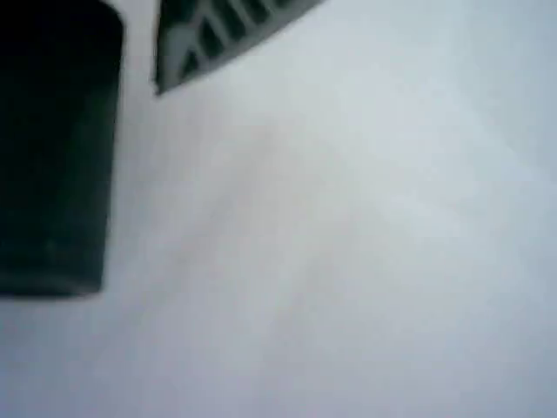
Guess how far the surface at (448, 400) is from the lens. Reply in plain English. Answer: Relative to the camera, the surface at (448, 400) sits at a depth of 14 centimeters.
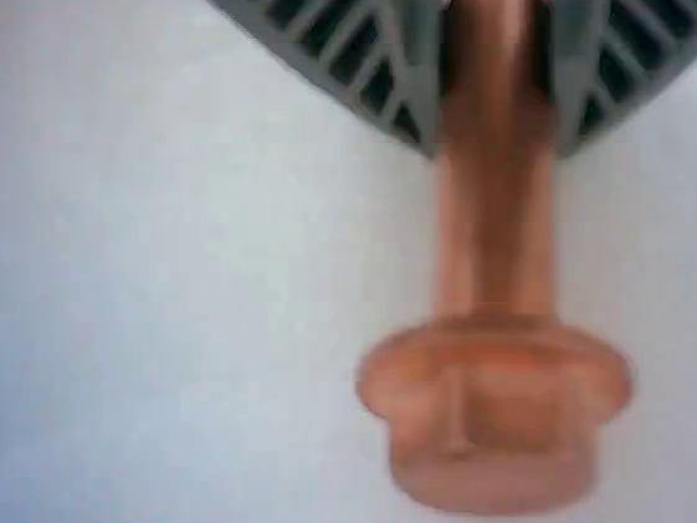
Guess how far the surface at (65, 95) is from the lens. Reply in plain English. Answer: Relative to the camera, the surface at (65, 95) sits at a depth of 11 centimeters.
